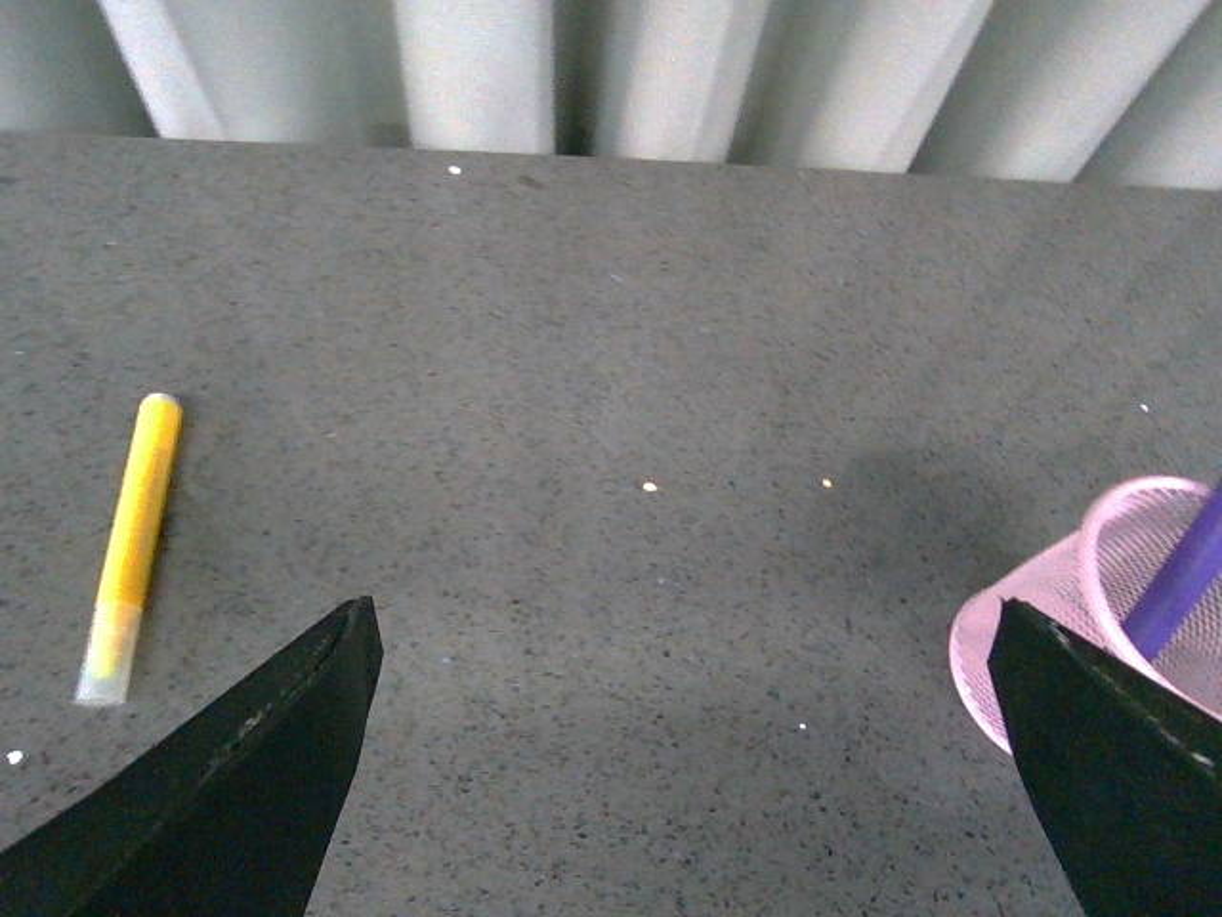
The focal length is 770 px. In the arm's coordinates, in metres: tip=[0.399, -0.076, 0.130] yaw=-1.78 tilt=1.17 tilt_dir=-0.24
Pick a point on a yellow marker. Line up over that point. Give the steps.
Yellow marker: pixel (159, 421)
Going straight down, the gripper lands at: (578, 881)
Offset right in the image ≈ -0.188 m
Offset up in the image ≈ 0.167 m
Image right, in the arm's axes = (cos(yaw), sin(yaw)) = (cos(-1.78), sin(-1.78)) = (-0.208, -0.978)
Image up, in the arm's axes = (-sin(yaw), cos(yaw)) = (0.978, -0.208)
Move = offset right × image right + offset up × image up = -0.188 × (-0.208, -0.978) + 0.167 × (0.978, -0.208) = (0.202, 0.149) m
Target = tip + move = (0.399, -0.076) + (0.202, 0.149) = (0.601, 0.073) m
Length of the move = √(0.202² + 0.149²) = 0.251 m
Lined up already (within 0.02 m)? 0.251 ≥ 0.02, so no
